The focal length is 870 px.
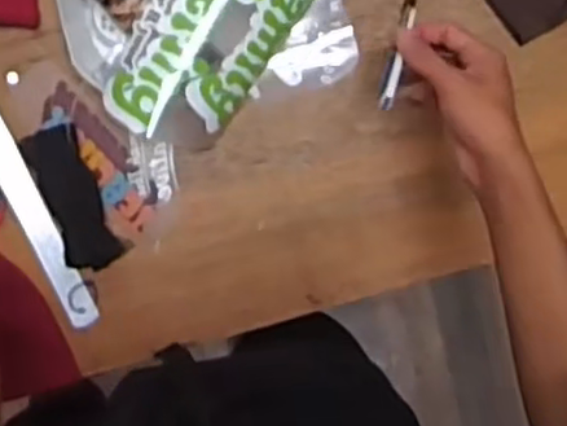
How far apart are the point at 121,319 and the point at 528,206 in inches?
14.98

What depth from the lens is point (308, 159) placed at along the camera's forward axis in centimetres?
78.3

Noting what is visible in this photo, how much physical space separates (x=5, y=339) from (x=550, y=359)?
454 mm

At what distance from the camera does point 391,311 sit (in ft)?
5.286

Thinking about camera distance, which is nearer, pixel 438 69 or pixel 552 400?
pixel 552 400

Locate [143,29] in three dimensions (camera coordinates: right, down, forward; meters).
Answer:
(-0.114, -0.148, 0.703)

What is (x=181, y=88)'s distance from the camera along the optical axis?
71.1cm

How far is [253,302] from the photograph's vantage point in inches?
31.67

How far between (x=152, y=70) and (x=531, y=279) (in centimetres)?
33.6

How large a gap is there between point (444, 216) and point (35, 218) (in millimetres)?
370

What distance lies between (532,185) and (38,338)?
444mm

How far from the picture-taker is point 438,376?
161.2 centimetres

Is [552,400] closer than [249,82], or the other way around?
[552,400]

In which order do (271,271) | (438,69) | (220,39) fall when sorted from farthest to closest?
1. (271,271)
2. (220,39)
3. (438,69)

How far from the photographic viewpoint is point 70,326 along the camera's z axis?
2.572 feet

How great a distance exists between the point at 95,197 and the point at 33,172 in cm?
5.8

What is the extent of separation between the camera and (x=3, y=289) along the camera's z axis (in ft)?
2.464

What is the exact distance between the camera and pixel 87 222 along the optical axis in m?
0.767

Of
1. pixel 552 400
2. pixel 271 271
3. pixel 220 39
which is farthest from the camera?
pixel 271 271

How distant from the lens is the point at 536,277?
60.1 centimetres

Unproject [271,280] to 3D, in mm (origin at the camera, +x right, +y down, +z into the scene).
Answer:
(-12, 63, 801)

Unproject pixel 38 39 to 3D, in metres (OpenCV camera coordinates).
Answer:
(-0.214, -0.151, 0.755)
